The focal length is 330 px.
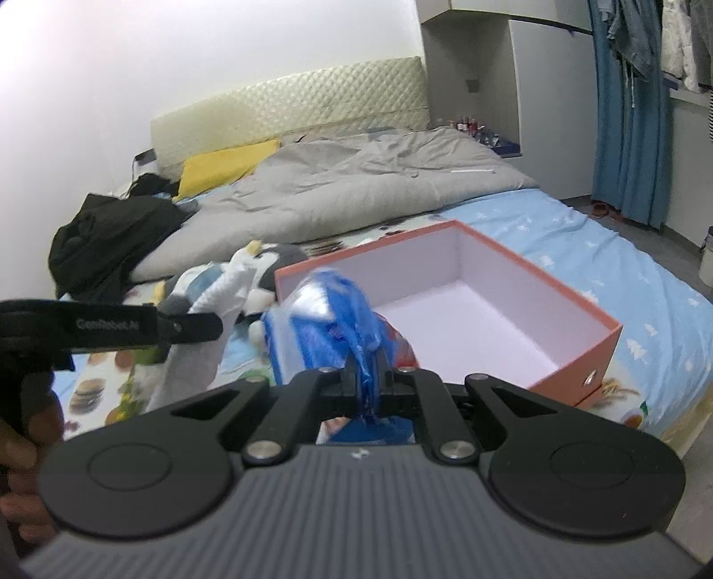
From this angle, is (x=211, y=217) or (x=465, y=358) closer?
(x=465, y=358)

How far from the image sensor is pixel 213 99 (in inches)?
67.66

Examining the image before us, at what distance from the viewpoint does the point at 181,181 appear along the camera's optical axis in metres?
1.683

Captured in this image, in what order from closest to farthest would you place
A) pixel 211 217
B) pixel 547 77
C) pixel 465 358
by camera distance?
pixel 465 358, pixel 211 217, pixel 547 77

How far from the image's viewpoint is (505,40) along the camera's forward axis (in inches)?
56.99

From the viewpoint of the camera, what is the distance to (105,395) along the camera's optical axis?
0.435 metres

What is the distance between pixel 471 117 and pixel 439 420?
236.5 centimetres

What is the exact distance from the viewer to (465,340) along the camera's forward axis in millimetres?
450

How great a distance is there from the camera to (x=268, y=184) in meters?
1.105

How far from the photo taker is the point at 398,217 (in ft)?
2.826

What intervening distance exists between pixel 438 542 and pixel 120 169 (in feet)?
8.586

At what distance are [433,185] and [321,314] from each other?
801 millimetres

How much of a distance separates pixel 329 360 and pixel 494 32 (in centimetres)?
219.6

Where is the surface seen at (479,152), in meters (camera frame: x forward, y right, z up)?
(1.204, 0.471, 0.488)

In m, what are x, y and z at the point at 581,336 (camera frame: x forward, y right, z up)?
(0.309, 0.247, -0.070)

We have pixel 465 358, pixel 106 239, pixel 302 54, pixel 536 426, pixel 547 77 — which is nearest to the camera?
pixel 536 426

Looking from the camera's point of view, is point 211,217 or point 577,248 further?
point 211,217

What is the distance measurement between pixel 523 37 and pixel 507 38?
0.099 metres

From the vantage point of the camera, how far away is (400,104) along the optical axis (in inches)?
74.66

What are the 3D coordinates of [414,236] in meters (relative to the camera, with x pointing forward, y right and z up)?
(0.525, 0.084, 0.061)

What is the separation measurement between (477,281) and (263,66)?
1.985m

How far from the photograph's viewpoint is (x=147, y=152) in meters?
1.828

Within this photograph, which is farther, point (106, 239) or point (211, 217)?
point (211, 217)
